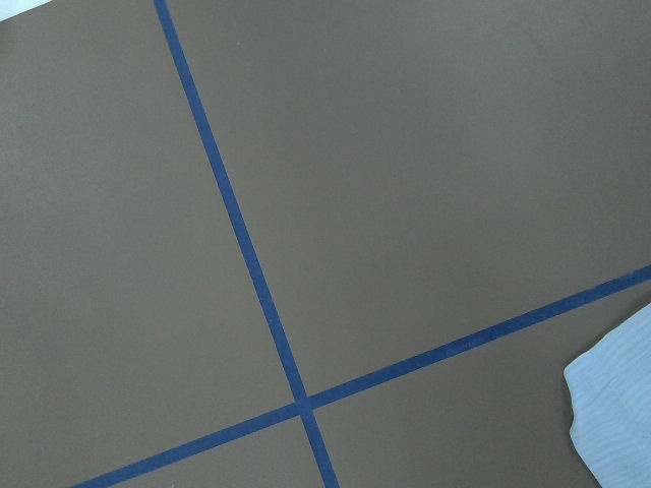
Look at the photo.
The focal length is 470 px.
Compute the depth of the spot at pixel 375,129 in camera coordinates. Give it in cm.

38.3 centimetres

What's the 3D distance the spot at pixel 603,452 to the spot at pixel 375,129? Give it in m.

0.296 metres

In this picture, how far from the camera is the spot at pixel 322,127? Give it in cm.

38.5 centimetres

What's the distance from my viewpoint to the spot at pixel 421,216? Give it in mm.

373 millimetres

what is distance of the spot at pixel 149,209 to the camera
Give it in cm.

38.4 centimetres

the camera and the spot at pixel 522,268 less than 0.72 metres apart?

yes

